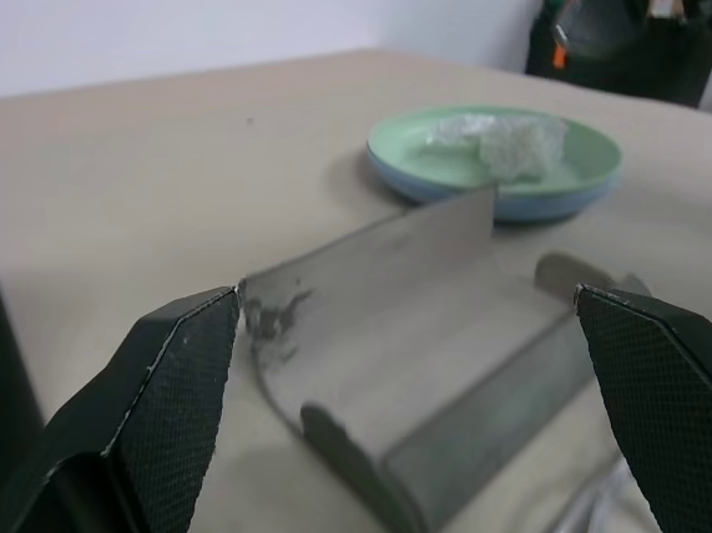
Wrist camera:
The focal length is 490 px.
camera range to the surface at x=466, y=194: 25cm
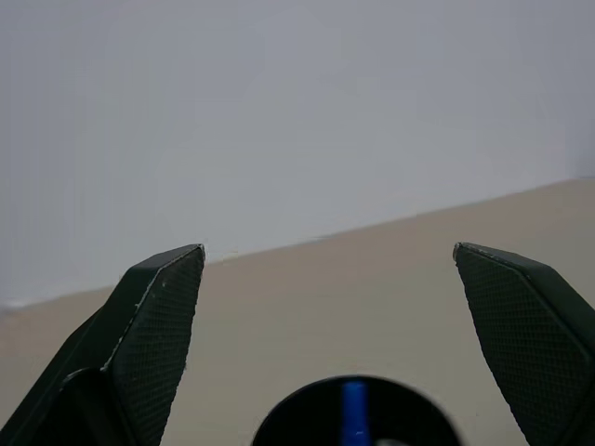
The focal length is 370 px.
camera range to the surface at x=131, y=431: 6cm
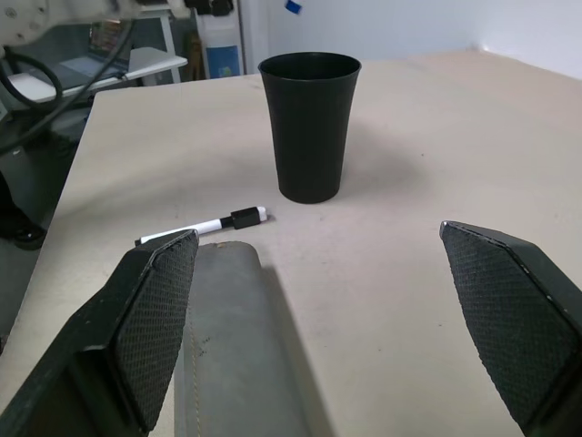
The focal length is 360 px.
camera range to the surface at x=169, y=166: 40cm
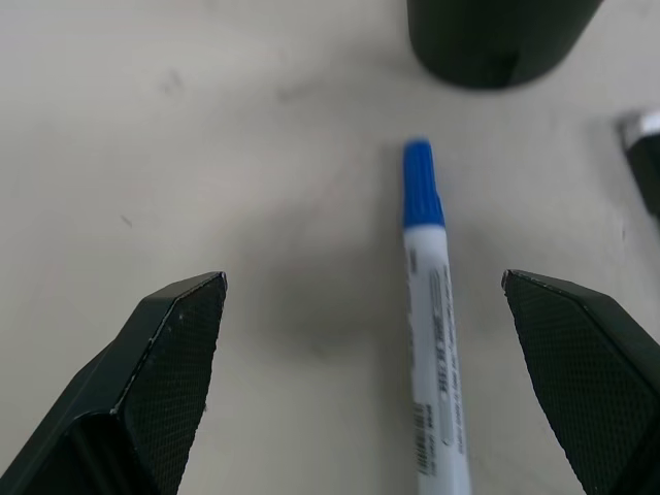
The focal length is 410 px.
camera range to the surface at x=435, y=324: 12cm
